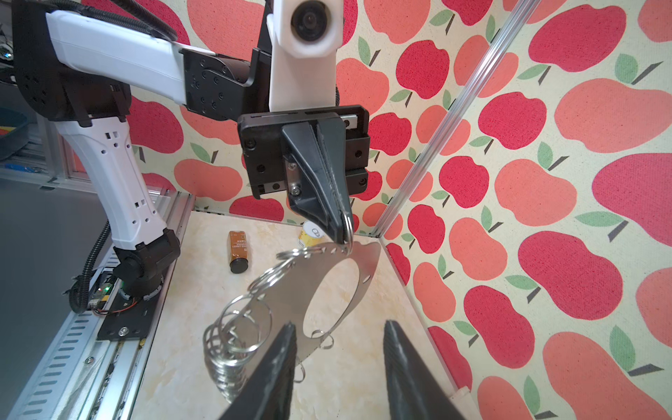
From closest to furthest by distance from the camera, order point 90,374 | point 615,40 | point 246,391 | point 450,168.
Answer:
point 246,391 → point 90,374 → point 615,40 → point 450,168

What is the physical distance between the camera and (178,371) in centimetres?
41.8

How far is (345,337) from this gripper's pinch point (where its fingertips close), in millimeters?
585

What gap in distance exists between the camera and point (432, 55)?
698 mm

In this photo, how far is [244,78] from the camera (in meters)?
0.239

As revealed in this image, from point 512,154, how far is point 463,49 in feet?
1.088

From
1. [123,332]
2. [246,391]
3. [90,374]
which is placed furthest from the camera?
[123,332]

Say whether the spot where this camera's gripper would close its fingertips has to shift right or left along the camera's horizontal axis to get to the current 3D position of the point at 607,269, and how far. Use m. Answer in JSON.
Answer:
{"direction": "right", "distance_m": 0.536}

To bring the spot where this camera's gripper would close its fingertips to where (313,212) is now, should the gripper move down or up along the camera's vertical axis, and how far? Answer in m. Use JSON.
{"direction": "up", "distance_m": 0.043}

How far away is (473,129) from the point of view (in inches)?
30.54

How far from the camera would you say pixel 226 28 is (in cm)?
53.9

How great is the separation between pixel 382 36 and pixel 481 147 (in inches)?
17.09

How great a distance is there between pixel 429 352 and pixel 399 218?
459mm

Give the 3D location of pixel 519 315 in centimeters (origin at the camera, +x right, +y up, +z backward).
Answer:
(44.2, -26.6, -57.7)

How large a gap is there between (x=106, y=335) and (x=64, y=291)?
0.400 ft

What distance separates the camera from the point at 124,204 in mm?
368

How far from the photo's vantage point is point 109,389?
1.214ft

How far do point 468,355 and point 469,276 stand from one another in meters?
0.202

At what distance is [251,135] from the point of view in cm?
15.6

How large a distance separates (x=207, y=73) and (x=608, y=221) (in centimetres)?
74.1

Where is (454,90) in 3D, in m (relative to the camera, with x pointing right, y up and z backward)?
(0.381, 0.344, -0.784)

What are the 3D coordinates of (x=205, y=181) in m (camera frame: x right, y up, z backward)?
(-0.418, 0.055, -0.735)

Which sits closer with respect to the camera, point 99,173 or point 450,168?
point 99,173

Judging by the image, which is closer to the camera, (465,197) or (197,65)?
(197,65)

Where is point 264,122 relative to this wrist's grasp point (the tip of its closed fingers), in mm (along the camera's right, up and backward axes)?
(-49, 100, -64)

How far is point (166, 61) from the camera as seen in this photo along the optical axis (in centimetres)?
24.1
